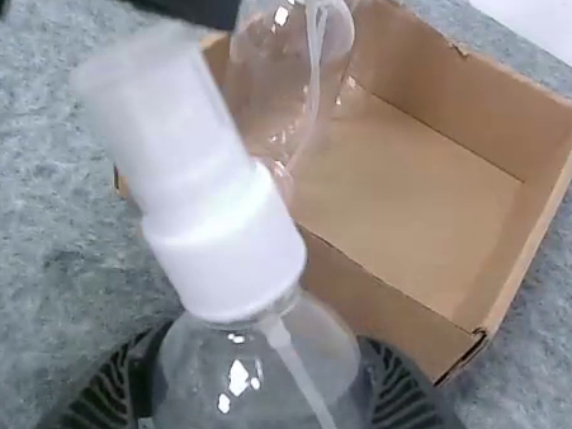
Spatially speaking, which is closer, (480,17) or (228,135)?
(228,135)

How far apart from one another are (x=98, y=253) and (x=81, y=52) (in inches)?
5.12

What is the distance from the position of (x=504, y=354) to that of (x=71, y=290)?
7.07 inches

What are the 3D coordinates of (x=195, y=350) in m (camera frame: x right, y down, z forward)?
(-0.017, 0.026, 0.108)

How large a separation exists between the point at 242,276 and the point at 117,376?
0.037 m

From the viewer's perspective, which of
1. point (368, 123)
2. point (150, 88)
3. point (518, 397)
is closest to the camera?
point (150, 88)

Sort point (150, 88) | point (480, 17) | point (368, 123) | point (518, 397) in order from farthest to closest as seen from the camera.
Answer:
point (480, 17) > point (368, 123) > point (518, 397) > point (150, 88)

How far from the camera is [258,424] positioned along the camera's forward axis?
108 millimetres

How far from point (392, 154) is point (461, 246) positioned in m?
0.063

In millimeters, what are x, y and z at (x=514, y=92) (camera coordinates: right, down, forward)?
(112, -60, 286)

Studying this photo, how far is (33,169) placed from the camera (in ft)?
0.818

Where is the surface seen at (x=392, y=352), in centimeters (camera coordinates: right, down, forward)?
(2.2, 2.9, 11.9)

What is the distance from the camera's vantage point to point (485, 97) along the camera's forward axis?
29.5 cm

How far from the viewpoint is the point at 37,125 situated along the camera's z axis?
266mm

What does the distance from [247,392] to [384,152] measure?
0.720ft

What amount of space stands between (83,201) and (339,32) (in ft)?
0.415

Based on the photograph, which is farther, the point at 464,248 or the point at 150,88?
the point at 464,248

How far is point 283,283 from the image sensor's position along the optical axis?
0.098 metres

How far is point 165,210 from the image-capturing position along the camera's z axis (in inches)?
3.41

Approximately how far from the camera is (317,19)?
19.6 cm

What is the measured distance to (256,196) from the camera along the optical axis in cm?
9.0

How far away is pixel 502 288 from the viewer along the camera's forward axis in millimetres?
192

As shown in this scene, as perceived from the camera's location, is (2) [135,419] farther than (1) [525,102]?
No
